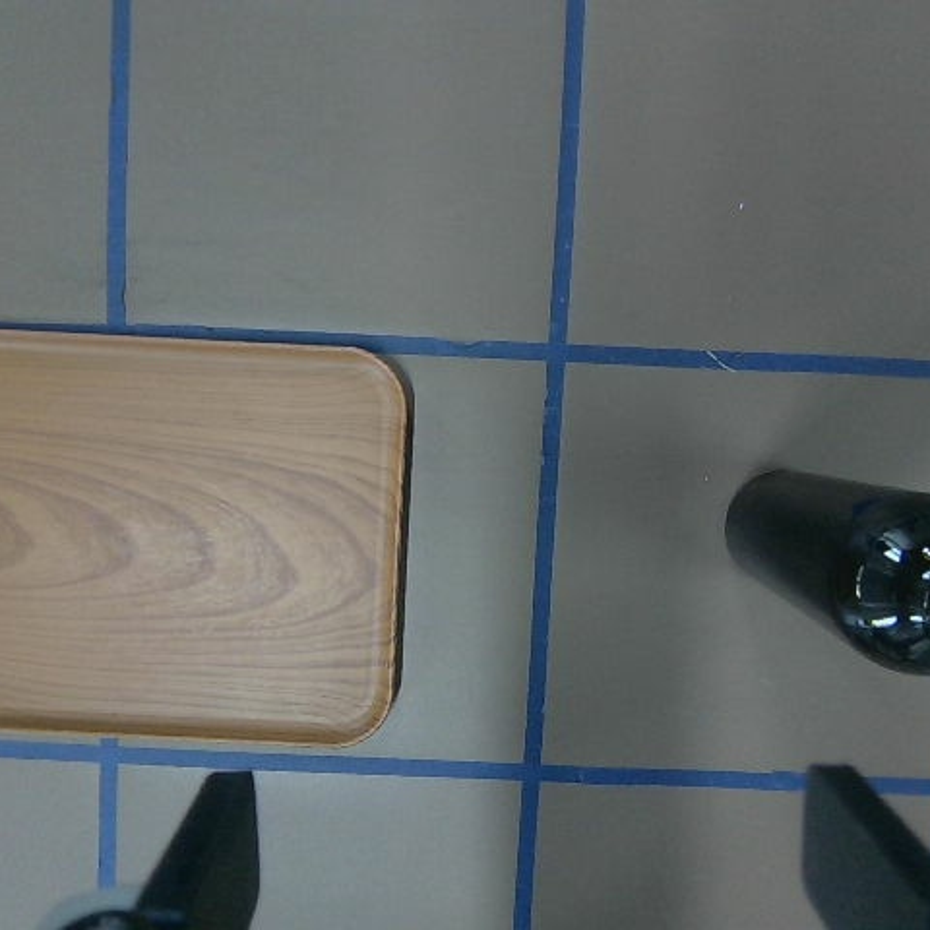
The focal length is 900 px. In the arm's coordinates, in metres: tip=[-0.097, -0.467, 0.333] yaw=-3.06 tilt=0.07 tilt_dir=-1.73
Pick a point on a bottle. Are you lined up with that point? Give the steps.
Bottle: at (907, 572)
Going straight down, the gripper lands at: (472, 543)
Error right in the image ≈ 0.160 m
Error up in the image ≈ 0.007 m (measured in the arm's xy plane; from this camera angle, the point appears below the landing spot)
Image right, in the arm's axes = (cos(yaw), sin(yaw)) = (cos(-3.06), sin(-3.06)) = (-0.997, -0.082)
Image up, in the arm's axes = (-sin(yaw), cos(yaw)) = (0.082, -0.997)
Move = error right * image right + error up * image up = 0.160 * (-0.997, -0.082) + 0.007 * (0.082, -0.997) = (-0.159, -0.020) m
New position = tip + move = (-0.097, -0.467) + (-0.159, -0.020) = (-0.256, -0.487) m
Distance to move = sqrt((-0.159)^2 + (-0.020)^2) = 0.160 m
Lined up (within 0.02 m)? 0.160 >= 0.02, so no
